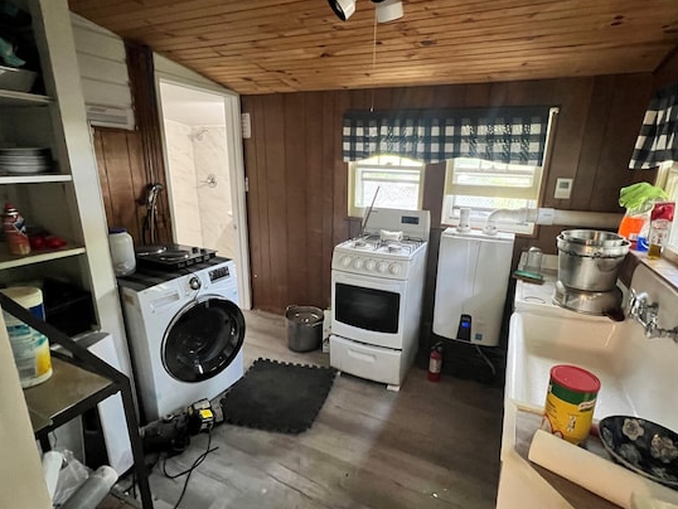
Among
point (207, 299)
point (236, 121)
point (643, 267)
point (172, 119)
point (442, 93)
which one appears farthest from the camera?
point (172, 119)

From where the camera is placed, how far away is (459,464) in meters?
1.78

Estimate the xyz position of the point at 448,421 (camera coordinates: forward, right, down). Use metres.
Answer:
(2.09, 0.70, 1.06)

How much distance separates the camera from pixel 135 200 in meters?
2.49

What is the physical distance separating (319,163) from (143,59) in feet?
4.55

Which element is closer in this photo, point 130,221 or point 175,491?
point 175,491

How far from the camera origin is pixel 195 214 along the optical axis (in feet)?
14.0

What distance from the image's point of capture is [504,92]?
88.5 inches

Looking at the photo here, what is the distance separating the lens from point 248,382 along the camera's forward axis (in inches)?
96.8

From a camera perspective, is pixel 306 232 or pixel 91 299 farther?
pixel 306 232

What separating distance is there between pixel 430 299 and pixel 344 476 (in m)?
1.48

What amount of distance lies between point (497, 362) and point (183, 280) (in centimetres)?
224

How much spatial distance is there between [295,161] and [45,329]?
2411mm

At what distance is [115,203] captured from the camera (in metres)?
2.38

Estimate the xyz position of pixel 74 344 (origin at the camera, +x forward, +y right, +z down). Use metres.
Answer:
(0.95, -0.70, 0.24)

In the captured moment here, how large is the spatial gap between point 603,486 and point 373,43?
216 cm

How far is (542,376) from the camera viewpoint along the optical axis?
1495 mm

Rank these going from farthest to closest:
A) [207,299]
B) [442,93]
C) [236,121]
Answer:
[236,121]
[442,93]
[207,299]

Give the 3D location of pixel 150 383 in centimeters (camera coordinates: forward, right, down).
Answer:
(193, -103, 71)

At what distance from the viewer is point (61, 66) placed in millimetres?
1484

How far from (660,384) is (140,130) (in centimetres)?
315

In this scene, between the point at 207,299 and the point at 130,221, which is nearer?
the point at 207,299

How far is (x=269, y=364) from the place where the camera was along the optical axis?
106 inches
